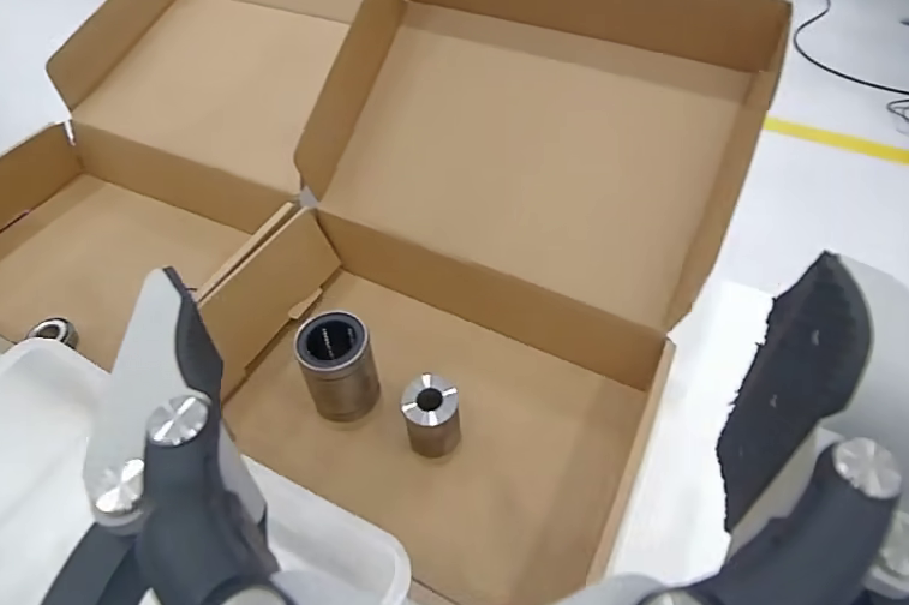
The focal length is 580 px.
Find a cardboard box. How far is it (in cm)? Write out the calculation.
Position in the image: (527, 147)
Edges: (317, 196), (673, 324)
Apparent size = √((673 − 317)² + (324 − 196)²) = 378 px
Physical size ≈ 30.3 cm
Depth = focal length × physical size / apparent size = 580 × 30.3 / 378 = 46.5 cm
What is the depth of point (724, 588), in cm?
6.5
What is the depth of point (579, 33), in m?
0.456
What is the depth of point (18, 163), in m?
0.550
